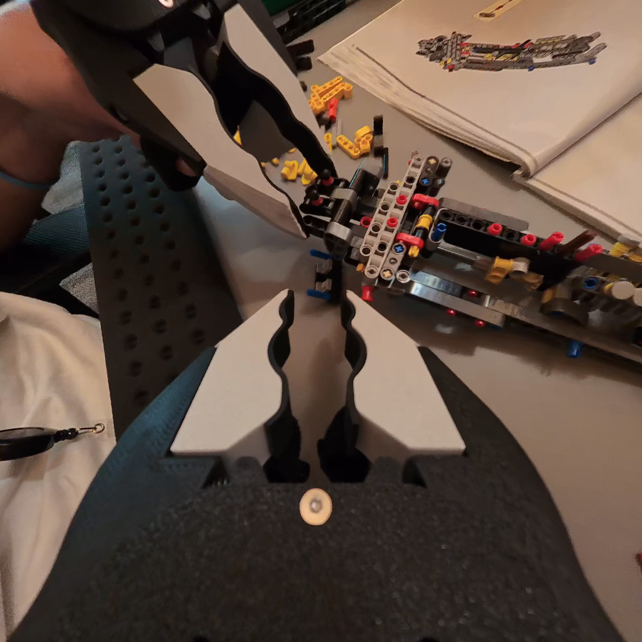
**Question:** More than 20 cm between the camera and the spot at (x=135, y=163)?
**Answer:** yes

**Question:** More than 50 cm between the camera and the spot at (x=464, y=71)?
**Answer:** no

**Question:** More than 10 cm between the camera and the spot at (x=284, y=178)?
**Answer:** yes

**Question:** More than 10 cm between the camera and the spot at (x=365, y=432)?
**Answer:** no

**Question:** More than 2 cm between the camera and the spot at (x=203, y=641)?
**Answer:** yes

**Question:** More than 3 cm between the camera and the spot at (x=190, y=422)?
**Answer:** yes

